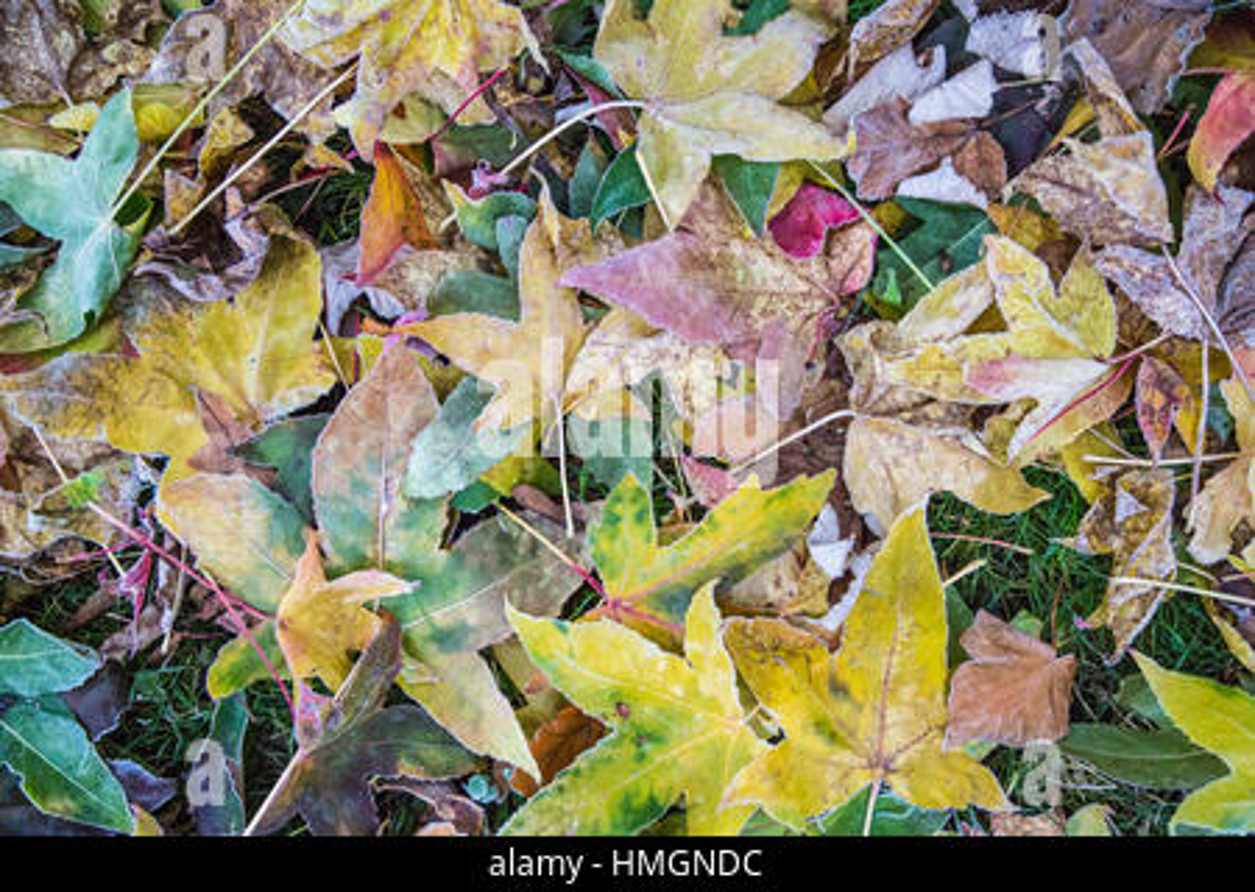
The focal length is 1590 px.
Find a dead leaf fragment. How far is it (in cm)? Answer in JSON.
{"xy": [1008, 687], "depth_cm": 52.6}
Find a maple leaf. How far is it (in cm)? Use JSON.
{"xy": [419, 558], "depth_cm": 52.3}
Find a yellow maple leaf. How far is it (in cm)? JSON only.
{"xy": [860, 698], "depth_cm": 50.4}
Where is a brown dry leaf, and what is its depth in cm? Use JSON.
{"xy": [1103, 171], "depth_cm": 50.9}
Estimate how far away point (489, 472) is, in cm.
53.2
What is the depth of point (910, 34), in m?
0.528
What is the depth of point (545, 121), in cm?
55.0
